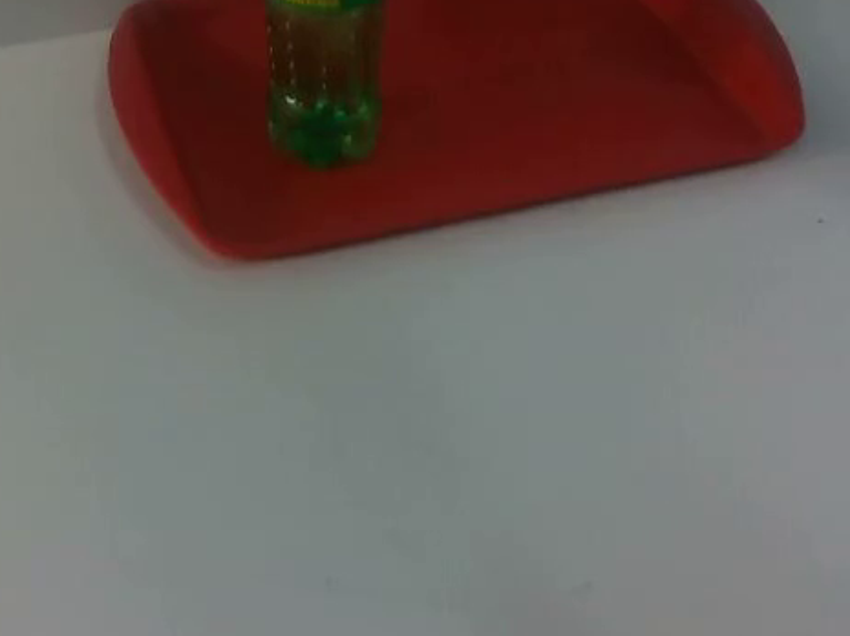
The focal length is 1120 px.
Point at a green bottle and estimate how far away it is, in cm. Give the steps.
Pixel: (324, 15)
Edge pixels: (271, 70), (377, 70)
Size in pixels = 377 - 271 = 106 px
Real size ≈ 5.6 cm
Distance = focal length · real size / size in pixels = 1120 · 5.6 / 106 = 59.2 cm
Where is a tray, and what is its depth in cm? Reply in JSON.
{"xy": [534, 88], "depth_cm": 66.7}
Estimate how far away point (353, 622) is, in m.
0.447
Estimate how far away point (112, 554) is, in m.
0.471
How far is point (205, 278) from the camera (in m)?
0.576
